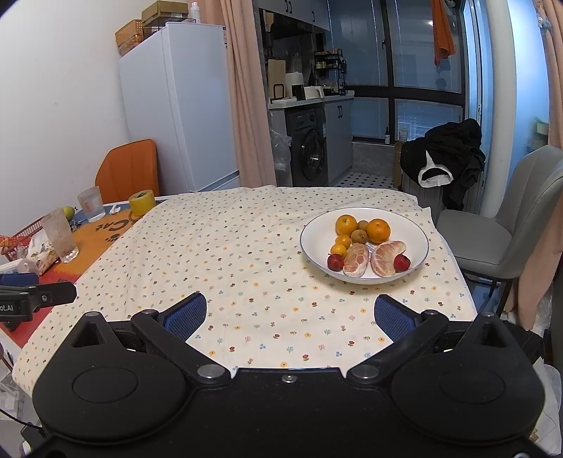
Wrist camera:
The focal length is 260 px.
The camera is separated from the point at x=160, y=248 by 0.509 m.
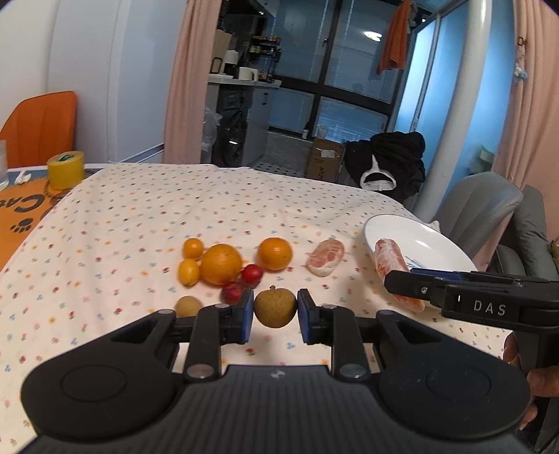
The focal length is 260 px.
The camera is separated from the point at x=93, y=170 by 0.430 m.
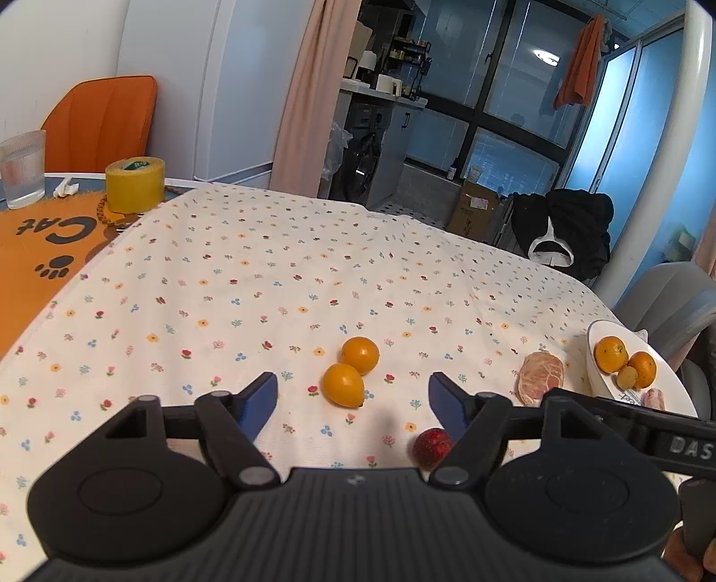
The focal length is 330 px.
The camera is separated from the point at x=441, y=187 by 2.578 m.
